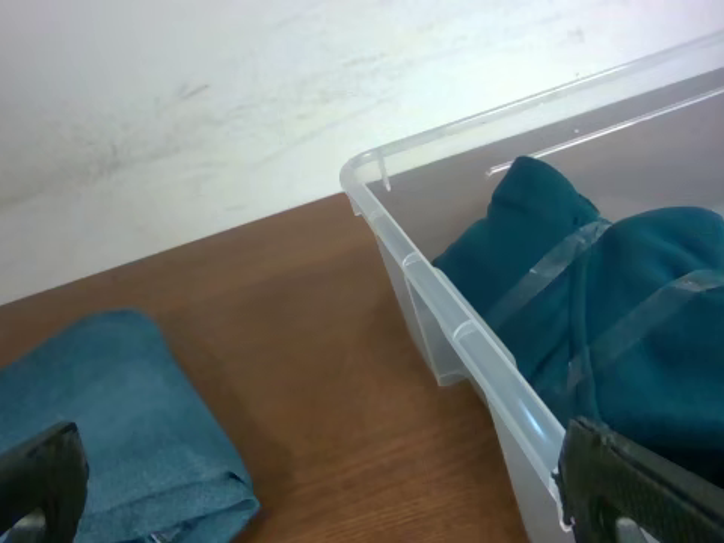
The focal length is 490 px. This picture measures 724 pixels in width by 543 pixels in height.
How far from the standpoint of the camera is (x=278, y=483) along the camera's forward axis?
28.5cm

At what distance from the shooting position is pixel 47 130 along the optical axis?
0.517m

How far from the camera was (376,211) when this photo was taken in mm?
246

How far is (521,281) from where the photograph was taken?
27.5 centimetres

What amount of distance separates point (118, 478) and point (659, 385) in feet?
0.853

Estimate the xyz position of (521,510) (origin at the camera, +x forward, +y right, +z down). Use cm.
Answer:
(23.9, 7.6, 11.5)

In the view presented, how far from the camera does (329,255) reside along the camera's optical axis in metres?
0.497

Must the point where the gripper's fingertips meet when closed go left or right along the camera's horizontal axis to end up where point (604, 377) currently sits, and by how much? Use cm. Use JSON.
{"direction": "right", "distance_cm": 11.2}

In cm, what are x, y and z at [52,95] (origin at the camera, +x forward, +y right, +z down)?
(50.3, -33.5, -19.0)

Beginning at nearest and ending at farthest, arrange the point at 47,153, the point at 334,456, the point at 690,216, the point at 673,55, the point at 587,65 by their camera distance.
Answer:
the point at 690,216
the point at 334,456
the point at 673,55
the point at 47,153
the point at 587,65

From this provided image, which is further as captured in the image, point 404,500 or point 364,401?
point 364,401

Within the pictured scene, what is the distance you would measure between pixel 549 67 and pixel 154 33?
18.20 inches

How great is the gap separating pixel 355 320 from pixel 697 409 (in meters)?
0.245

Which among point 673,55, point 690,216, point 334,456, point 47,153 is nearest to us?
point 690,216

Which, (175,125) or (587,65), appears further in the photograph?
(587,65)

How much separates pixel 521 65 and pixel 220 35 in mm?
355

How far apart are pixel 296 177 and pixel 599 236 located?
0.408 meters

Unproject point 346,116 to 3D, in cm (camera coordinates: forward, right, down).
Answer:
(58.7, -2.0, -18.5)

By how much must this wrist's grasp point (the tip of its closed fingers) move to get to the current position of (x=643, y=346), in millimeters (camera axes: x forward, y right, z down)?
(124, 129, -2)

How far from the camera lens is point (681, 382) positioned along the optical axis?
0.202m

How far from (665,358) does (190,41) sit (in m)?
0.515

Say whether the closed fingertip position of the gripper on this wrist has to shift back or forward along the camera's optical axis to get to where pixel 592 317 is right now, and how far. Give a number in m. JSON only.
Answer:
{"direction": "forward", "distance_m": 0.147}

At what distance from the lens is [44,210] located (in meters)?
0.555

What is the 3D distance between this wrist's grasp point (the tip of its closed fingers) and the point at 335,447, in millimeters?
216

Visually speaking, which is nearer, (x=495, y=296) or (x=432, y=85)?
(x=495, y=296)

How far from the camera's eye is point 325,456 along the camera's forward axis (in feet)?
0.966

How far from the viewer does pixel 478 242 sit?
0.306 metres
